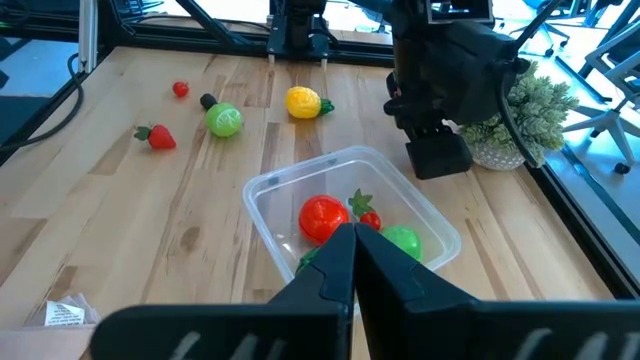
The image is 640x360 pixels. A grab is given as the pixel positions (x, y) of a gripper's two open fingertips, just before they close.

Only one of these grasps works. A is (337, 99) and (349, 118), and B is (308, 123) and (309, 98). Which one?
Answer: B

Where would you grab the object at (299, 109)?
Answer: [[282, 106], [334, 113]]

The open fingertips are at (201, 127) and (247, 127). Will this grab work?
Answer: Yes

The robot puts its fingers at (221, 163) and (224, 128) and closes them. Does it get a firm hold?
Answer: No

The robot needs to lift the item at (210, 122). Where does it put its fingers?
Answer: [[199, 131], [249, 127]]

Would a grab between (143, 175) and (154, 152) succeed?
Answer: No

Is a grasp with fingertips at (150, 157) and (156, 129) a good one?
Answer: Yes

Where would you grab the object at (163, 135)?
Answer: [[137, 151], [175, 136]]

